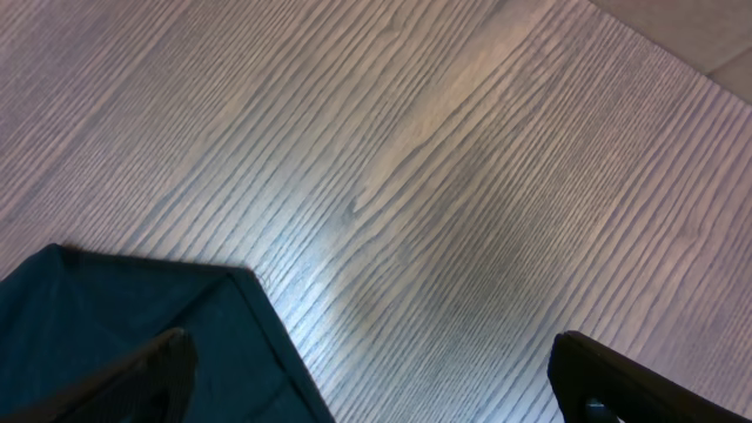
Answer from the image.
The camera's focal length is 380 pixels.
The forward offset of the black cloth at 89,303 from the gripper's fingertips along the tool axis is 15.0cm.
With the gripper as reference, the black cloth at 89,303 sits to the left.
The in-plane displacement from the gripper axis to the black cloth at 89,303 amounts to 20.8cm to the left and 10.6cm down.
